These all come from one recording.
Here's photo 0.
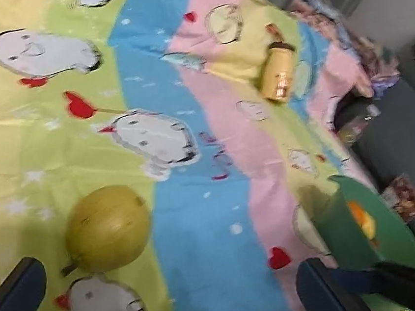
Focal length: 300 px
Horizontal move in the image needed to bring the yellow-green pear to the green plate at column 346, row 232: right.
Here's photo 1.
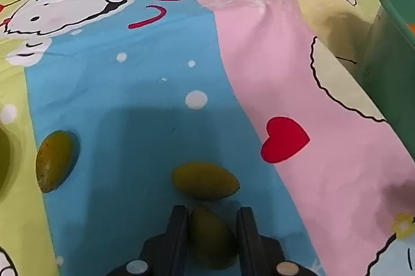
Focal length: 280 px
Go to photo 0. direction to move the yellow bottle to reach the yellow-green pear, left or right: left
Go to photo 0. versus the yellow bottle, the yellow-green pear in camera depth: closer
